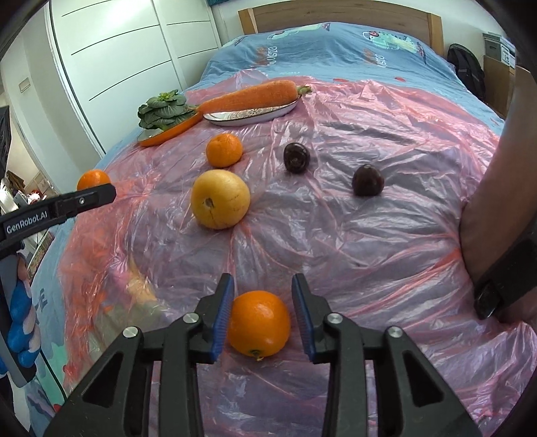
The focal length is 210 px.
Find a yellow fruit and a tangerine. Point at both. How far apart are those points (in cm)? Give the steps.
Yellow fruit: at (221, 199), depth ≈ 15.6 cm
Tangerine: at (224, 150), depth ≈ 22.3 cm
Difference in the image plane ≈ 6.7 cm
Depth difference = 22.3 - 15.6 = 6.7 cm
Straight-line distance = sqrt(difference in the image plane^2 + depth difference^2) = sqrt(6.7^2 + 6.7^2) = 9.5 cm
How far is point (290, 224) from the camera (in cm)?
15.7
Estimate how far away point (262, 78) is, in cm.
43.6
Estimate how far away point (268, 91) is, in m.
0.299
